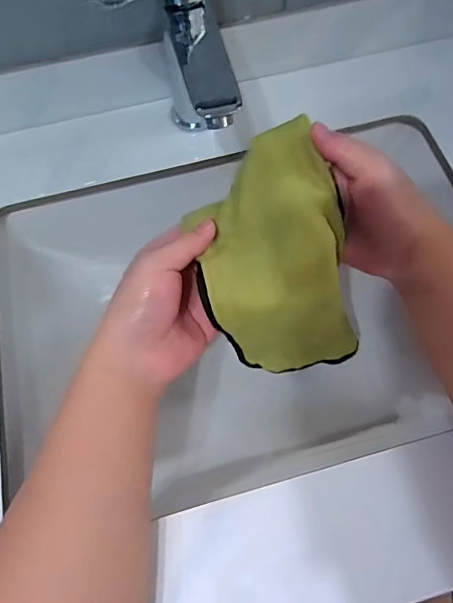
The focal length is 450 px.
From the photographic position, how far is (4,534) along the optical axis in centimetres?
26.7

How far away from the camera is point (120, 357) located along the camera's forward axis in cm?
30.2

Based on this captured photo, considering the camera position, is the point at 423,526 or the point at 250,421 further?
the point at 250,421

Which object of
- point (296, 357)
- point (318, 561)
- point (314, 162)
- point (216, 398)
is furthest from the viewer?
point (216, 398)

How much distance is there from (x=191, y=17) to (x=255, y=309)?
9.45 inches

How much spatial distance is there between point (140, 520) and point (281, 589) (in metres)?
0.10

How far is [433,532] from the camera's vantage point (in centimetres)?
30.7

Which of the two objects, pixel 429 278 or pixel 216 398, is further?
pixel 216 398

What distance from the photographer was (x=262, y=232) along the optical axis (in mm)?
327

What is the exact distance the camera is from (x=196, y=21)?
35.9 centimetres

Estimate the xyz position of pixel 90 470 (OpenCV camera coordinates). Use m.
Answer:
(-0.085, 0.106, 0.284)

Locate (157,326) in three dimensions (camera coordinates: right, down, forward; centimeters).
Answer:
(-4.8, 1.8, 31.4)

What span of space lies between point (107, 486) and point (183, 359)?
0.10 metres

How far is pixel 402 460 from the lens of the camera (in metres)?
0.33

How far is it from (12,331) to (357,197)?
31.6 cm

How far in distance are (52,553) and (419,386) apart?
33.6 centimetres

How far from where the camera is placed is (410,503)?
0.32 metres

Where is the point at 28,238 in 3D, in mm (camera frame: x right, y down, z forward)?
(-201, -64, 459)

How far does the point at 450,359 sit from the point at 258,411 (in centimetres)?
20.1

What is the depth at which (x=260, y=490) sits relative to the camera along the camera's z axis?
1.066ft

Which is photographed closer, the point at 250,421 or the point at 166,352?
the point at 166,352

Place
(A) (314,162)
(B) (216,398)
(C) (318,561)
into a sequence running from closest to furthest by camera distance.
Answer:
(C) (318,561)
(A) (314,162)
(B) (216,398)

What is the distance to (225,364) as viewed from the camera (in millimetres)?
505
